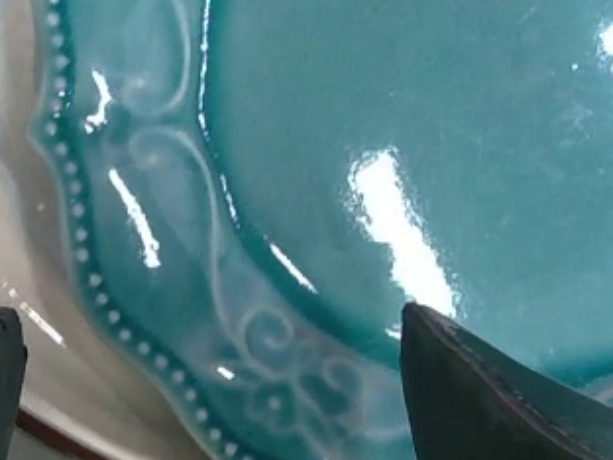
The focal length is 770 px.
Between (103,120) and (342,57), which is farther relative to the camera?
(342,57)

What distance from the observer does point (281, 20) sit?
173mm

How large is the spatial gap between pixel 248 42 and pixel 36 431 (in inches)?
3.78

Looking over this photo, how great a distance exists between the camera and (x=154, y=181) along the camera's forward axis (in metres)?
0.160

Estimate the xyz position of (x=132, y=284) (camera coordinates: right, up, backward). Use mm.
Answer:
(-36, -11, -156)

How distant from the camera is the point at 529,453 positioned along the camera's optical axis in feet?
0.298

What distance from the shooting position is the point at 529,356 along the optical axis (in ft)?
0.599

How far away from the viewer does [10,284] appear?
0.511ft

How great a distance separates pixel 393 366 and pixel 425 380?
0.133 feet

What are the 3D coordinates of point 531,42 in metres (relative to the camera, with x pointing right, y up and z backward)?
(0.052, 0.044, -0.189)

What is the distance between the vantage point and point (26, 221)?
161 mm

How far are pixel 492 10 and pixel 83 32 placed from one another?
0.095m

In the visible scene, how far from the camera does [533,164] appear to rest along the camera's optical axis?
0.618 ft

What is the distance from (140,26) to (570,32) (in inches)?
4.00

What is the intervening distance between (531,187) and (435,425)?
8.0 cm

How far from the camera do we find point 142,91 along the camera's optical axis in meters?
0.160

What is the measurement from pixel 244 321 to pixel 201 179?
32mm

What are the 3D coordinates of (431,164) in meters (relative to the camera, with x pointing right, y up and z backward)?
(0.028, 0.015, -0.182)

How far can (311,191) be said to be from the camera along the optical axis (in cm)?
17.2

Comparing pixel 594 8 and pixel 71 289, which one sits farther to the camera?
pixel 594 8
